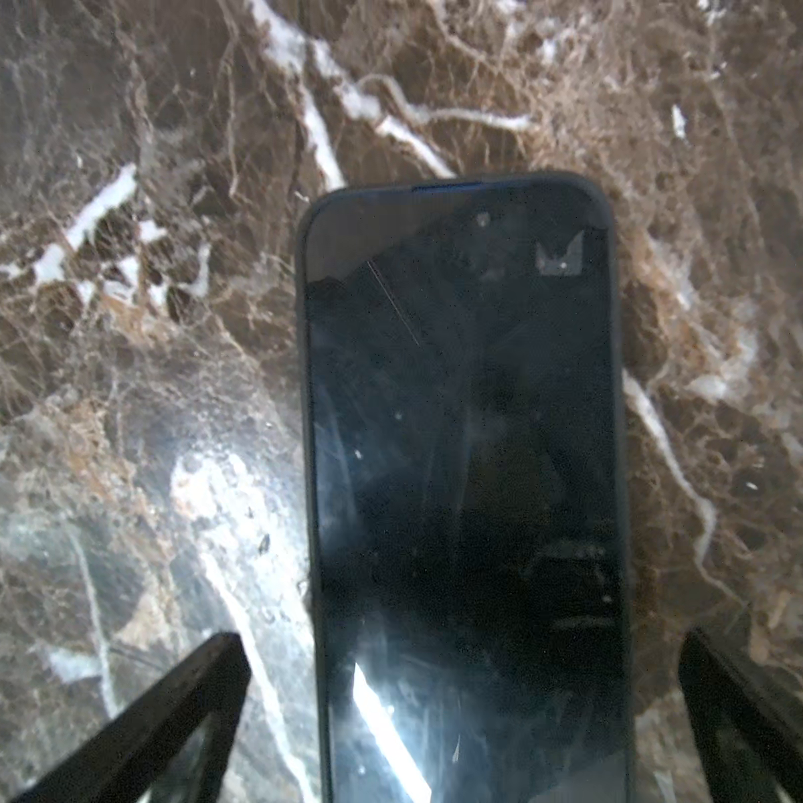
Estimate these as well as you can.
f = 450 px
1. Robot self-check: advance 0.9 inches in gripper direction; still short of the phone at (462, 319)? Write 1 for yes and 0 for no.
1
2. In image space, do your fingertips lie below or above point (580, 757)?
above
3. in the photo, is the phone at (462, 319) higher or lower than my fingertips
higher
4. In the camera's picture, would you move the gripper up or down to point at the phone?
up
